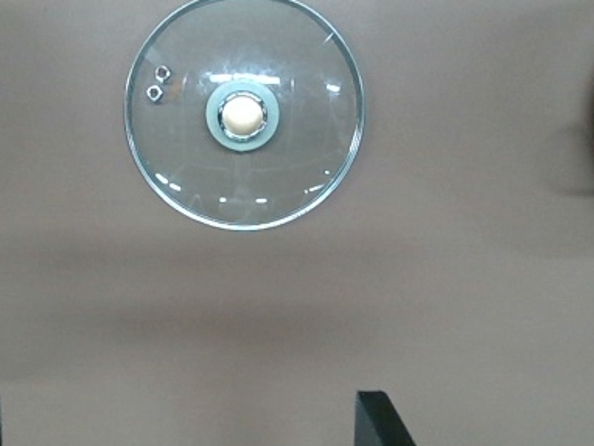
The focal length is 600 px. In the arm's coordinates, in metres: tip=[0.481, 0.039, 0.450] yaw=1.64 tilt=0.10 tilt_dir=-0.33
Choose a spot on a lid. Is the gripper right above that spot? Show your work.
Lid: at (246, 115)
Going straight down, the gripper lands at: (224, 158)
Gap right in the image ≈ 0.022 m
Gap up in the image ≈ 0.046 m
Image right, in the arm's axes = (cos(yaw), sin(yaw)) = (cos(1.64), sin(1.64)) = (-0.069, 0.998)
Image up, in the arm's axes = (-sin(yaw), cos(yaw)) = (-0.998, -0.069)
Move = gap right × image right + gap up × image up = 0.022 × (-0.069, 0.998) + 0.046 × (-0.998, -0.069) = (-0.047, 0.019) m
New position = tip + move = (0.481, 0.039) + (-0.047, 0.019) = (0.434, 0.058) m
Length of the move = √((-0.047)² + 0.019²) = 0.051 m
Lined up (within 0.02 m)? 0.051 ≥ 0.02, so no
